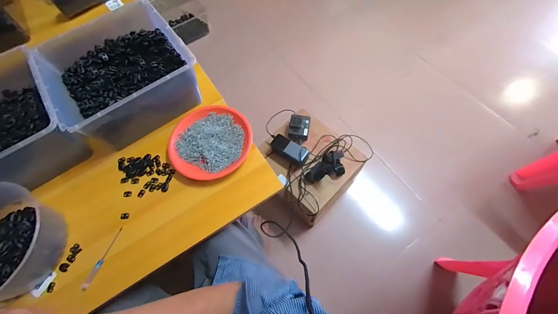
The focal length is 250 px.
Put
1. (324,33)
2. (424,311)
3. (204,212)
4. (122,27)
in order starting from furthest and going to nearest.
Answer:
(324,33), (424,311), (122,27), (204,212)

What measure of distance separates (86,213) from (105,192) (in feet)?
0.185

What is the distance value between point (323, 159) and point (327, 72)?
73.9 cm

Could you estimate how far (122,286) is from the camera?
0.487m

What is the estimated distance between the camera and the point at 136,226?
0.544 m

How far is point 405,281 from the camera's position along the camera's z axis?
0.982m

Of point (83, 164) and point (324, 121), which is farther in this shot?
point (324, 121)

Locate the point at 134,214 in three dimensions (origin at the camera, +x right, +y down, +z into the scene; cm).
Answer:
(-31.8, 12.5, 55.3)

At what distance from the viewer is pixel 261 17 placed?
1546mm

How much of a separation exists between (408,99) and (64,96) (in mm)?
1320

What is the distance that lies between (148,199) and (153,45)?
0.404 metres

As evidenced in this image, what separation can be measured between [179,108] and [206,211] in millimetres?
302

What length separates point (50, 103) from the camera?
20.16 inches

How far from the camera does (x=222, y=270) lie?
537 mm

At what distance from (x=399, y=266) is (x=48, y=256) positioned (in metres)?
1.107

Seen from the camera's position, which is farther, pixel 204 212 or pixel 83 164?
pixel 83 164

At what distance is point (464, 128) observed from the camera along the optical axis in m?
1.091

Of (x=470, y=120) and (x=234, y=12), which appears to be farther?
(x=234, y=12)

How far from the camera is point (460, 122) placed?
1110 mm

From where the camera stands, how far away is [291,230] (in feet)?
3.251

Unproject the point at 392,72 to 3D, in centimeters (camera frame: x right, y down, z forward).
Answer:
(59.4, -44.3, 131.5)

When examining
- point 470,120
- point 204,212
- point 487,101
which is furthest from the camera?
point 487,101

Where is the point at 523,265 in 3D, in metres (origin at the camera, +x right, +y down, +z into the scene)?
(0.311, 0.139, 0.321)
